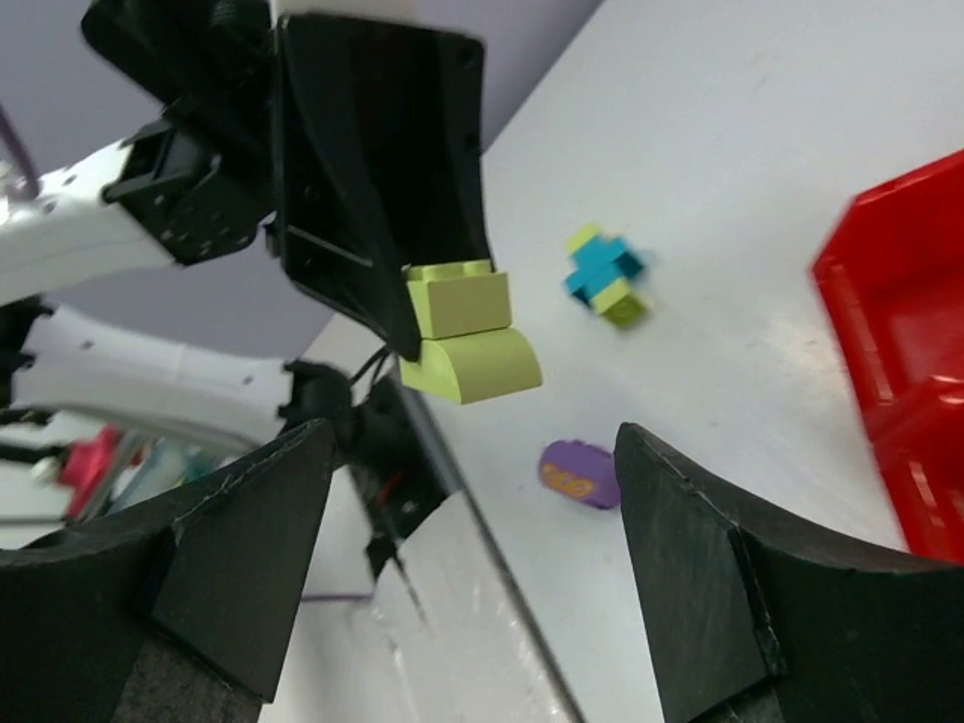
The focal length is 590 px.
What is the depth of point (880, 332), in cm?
33.8
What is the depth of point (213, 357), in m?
0.504
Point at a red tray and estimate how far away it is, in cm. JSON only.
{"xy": [889, 271], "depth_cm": 35.3}
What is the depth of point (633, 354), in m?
0.479
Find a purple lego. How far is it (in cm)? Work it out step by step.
Location: (577, 467)
Opposite edges: (573, 499), (591, 445)
Apparent span = √((591 − 573)² + (499 − 445)²) = 57 px
Actual span ≈ 4.2 cm
Distance = focal length × actual span ÷ apparent span = 590 × 4.2 ÷ 57 = 43.5 cm
